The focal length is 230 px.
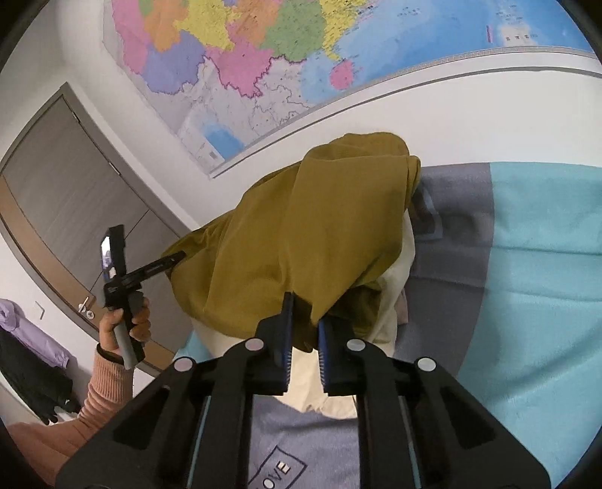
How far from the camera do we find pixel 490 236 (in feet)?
0.503

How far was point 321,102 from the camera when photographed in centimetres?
23.4

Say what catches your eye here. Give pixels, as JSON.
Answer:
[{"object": "grey door", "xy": [56, 196]}, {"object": "large map", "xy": [301, 49]}, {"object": "olive garment", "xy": [301, 233]}]

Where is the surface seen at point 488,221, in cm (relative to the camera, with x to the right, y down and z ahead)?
(17.3, -2.9, 16.2)

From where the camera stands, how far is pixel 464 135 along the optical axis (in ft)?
0.565

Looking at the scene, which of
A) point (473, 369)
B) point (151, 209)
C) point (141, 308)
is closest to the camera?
point (473, 369)

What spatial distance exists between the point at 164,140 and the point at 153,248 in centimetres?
77.2

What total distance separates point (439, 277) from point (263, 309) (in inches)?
5.58

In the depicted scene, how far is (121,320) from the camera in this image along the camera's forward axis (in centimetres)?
22.9

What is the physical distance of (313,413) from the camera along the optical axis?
0.530ft

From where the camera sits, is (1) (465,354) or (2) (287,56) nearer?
(1) (465,354)

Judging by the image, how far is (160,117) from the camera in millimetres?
432

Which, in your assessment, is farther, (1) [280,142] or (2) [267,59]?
(1) [280,142]

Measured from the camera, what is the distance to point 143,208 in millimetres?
1038

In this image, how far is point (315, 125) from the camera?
27.2 cm

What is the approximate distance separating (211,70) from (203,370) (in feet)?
1.226

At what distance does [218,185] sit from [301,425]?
598 mm

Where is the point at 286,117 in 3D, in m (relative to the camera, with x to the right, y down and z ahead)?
(-0.022, -0.186, 0.279)
